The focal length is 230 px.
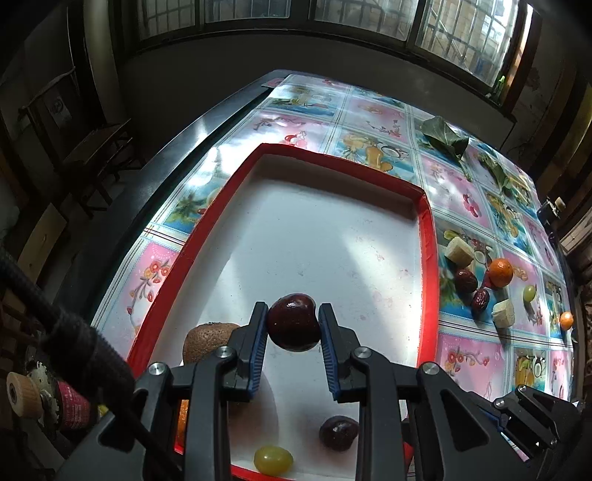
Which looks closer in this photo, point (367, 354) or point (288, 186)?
point (367, 354)

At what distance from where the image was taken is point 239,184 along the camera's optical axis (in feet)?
0.733

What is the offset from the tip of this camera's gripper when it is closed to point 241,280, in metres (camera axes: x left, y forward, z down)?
(0.043, 0.052, -0.010)

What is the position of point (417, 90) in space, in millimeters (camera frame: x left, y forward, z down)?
(-659, 854, -849)

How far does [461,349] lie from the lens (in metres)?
0.162

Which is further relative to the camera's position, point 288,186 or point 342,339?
point 288,186

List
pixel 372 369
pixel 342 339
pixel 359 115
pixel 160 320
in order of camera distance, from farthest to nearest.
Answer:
pixel 359 115 > pixel 160 320 > pixel 342 339 > pixel 372 369

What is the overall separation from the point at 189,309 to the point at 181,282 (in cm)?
2.3

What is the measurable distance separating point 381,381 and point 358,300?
0.121 meters

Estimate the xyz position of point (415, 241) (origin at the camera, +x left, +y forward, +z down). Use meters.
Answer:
(-0.129, 0.218, -0.010)

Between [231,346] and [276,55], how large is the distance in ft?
4.373

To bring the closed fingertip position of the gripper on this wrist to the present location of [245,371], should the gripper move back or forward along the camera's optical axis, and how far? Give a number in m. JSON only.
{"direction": "back", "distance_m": 0.058}

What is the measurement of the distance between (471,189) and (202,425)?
1.457 feet

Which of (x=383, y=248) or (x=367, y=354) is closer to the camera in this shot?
(x=367, y=354)

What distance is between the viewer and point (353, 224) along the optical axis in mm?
222

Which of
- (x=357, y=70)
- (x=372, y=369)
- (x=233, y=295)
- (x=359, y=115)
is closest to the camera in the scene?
(x=372, y=369)

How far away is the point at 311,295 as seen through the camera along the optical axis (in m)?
0.180

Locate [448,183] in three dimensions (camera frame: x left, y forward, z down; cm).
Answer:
(-24.7, 29.1, -10.6)

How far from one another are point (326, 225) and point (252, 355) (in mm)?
161

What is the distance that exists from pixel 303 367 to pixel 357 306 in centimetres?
6.5

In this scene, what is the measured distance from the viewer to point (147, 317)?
13.1 cm

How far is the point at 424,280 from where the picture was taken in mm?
181

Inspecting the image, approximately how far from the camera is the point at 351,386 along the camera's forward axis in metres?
0.066

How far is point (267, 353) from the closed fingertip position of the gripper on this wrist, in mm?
50

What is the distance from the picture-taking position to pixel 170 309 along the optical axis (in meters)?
0.154

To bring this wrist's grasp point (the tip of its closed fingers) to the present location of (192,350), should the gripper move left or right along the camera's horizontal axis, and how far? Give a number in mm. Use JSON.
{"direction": "left", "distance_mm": 58}

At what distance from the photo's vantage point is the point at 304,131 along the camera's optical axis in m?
0.317
